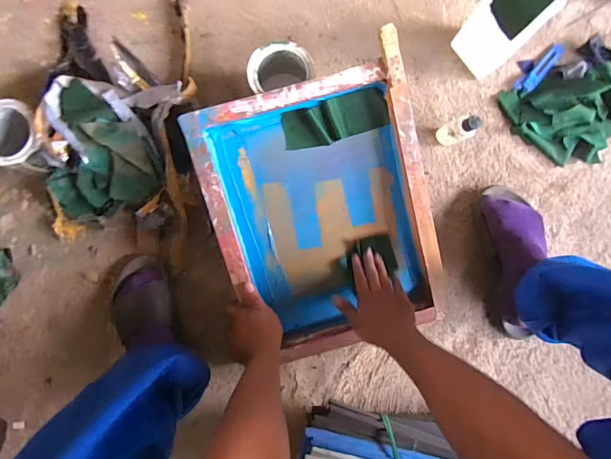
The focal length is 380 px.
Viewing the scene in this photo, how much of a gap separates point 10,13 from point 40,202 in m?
0.385

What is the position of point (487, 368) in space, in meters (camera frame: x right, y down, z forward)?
(0.341, 0.259, 0.717)

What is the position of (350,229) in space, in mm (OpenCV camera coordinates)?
(80, -1, 680)

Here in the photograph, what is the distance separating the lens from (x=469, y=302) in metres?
0.729

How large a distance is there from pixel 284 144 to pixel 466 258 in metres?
0.409

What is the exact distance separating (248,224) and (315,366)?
0.297 m

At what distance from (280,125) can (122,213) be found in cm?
34.6

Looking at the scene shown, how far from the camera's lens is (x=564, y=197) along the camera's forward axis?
2.432ft

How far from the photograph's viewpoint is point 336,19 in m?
0.753

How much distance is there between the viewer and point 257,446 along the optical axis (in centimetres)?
36.9

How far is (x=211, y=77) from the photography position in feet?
2.434

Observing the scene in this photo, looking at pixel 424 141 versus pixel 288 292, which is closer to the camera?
pixel 288 292

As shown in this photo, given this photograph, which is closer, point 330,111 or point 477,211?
point 330,111

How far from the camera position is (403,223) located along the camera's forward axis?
67.7cm

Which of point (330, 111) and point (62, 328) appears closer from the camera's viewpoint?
point (330, 111)

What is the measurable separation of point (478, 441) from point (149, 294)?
563mm

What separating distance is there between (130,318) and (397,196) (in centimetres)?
52.7

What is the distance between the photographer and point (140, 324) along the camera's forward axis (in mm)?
675

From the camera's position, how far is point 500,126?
0.751 metres

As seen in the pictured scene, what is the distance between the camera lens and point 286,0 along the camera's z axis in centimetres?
74.7

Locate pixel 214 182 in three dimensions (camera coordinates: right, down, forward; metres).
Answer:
(-0.146, -0.075, 0.605)
